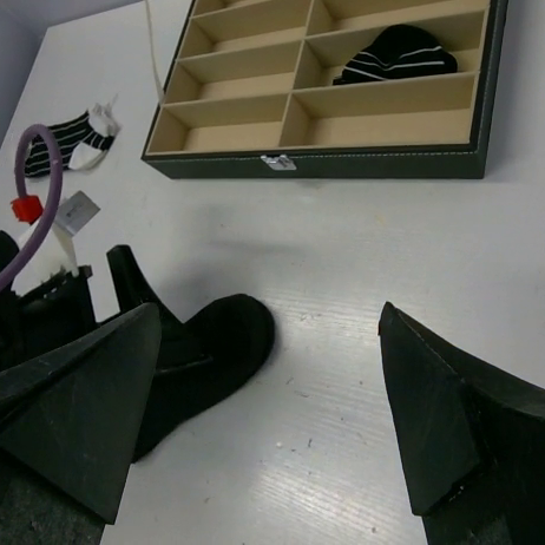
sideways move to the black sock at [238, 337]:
left by 0.04m
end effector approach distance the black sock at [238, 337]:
0.13m
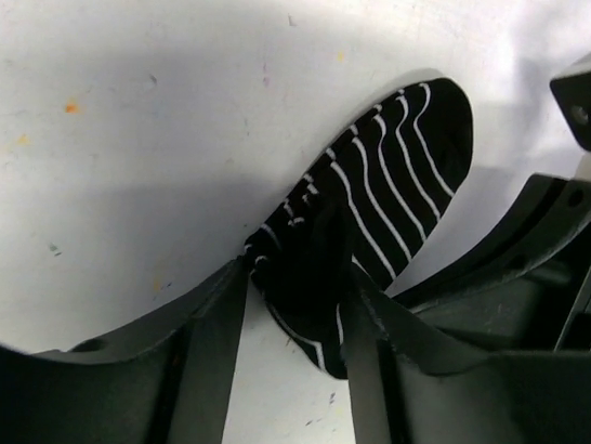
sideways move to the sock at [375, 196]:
right by 0.03m
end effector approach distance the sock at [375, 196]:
0.03m
